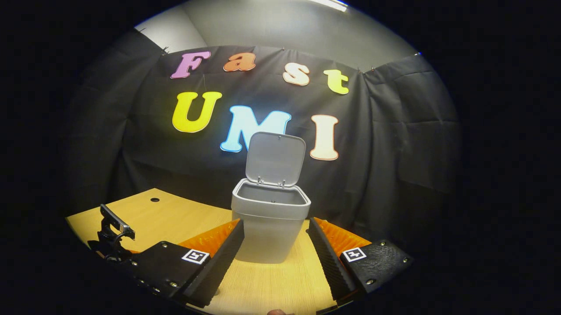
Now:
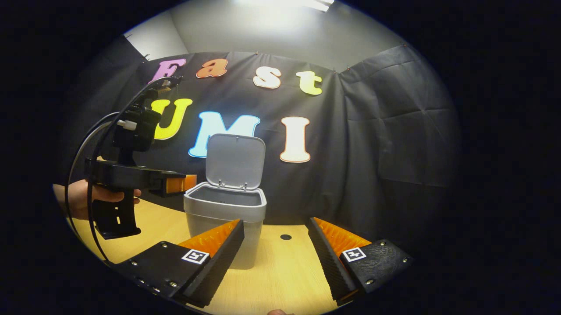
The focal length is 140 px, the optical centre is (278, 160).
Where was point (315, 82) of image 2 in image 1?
[342, 81]
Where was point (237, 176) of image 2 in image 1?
[277, 173]
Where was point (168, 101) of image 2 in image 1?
[196, 93]
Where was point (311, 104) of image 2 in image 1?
[339, 103]
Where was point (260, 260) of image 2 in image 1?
[292, 255]
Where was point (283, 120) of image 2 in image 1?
[313, 117]
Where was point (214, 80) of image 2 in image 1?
[243, 74]
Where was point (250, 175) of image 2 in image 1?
[289, 172]
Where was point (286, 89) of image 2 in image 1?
[315, 86]
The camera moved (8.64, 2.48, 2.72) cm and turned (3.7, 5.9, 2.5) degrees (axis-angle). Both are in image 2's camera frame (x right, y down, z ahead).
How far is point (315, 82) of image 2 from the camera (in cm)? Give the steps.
In image 1: (342, 81)
Lens distortion: too large to triangulate
Depth ≈ 84.3 cm
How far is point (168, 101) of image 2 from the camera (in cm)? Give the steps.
In image 1: (196, 93)
Lens distortion: too large to triangulate
Depth ≈ 59.9 cm
